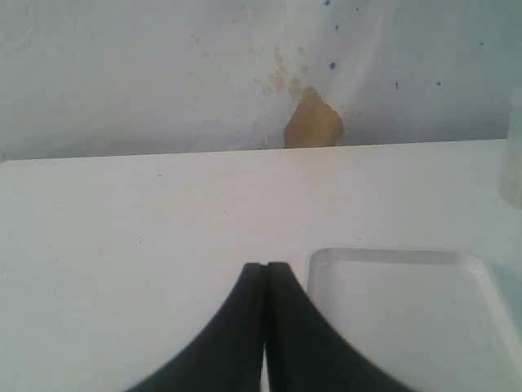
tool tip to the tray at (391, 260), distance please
About 32.9 centimeters
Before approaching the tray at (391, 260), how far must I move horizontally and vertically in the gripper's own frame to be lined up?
Right by 13.5 centimeters and down by 15.3 centimeters
